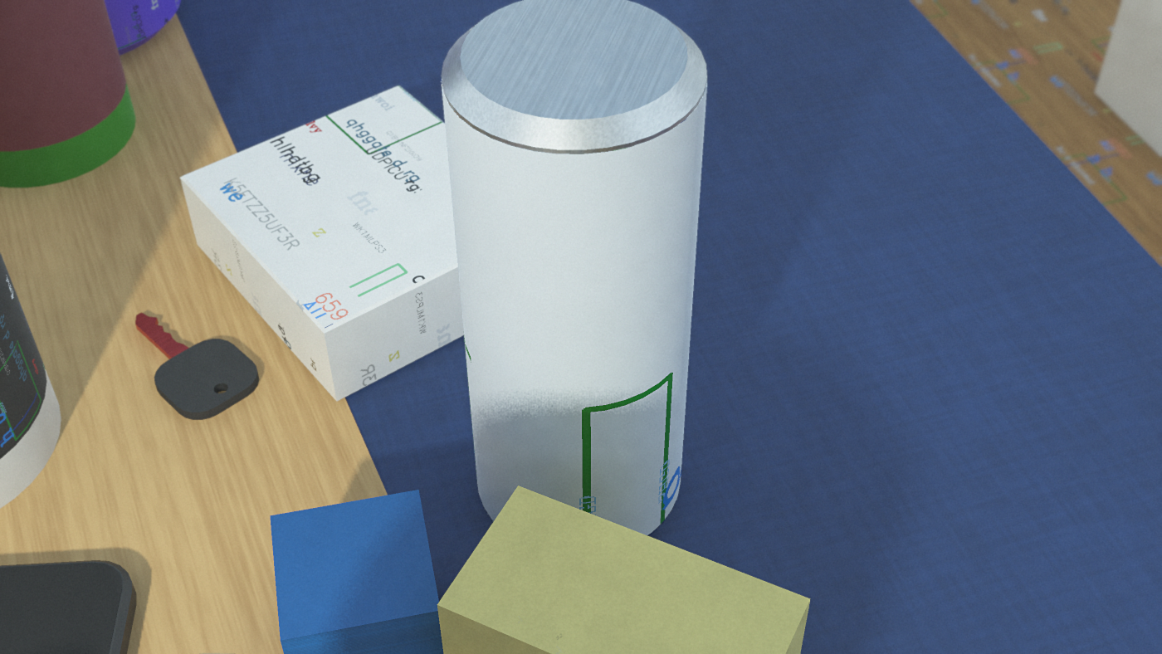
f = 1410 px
depth of the key located at 199,373
[a] 39.7cm [b] 68.2cm
Answer:
[a]
How far back from the lens is the block located at 356,578?
[a] 65.2cm [b] 291.2cm [c] 30.9cm [d] 137.8cm
Answer:
[c]
Camera distance of the box located at 341,237?
[a] 7.0cm [b] 40.1cm [c] 12.5cm [d] 22.4cm
Answer:
[b]
